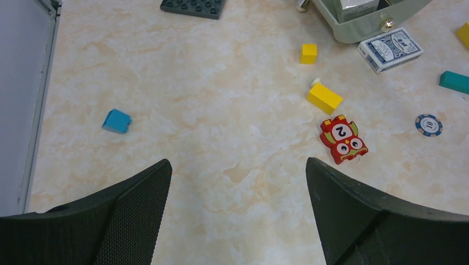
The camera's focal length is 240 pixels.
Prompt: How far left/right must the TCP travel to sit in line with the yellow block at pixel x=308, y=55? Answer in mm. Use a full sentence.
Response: To be in line with the yellow block at pixel x=308, y=55, the fingertips should slide 123 mm to the right.

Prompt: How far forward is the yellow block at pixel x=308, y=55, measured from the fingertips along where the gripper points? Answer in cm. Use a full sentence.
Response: Ignoring sideways offset, the yellow block at pixel x=308, y=55 is ahead of the fingertips along the gripper's axis by 29 cm.

